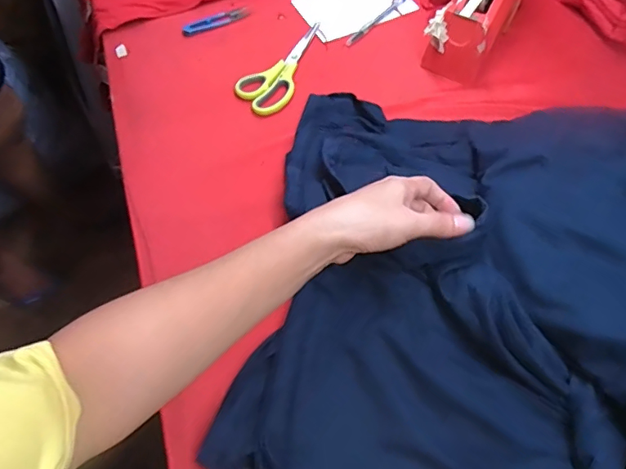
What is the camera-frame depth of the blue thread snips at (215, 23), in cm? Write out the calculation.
Edge pixels: (182, 32), (249, 10)
True span across the line of sight: about 10.4 cm
Apparent span = sqrt((249 - 182)^2 + (32 - 10)^2) = 71 px
Focal length: about 500 px
Distance from the camera = focal length * true span / apparent span = 500 * 10.4 / 71 = 73.2 cm
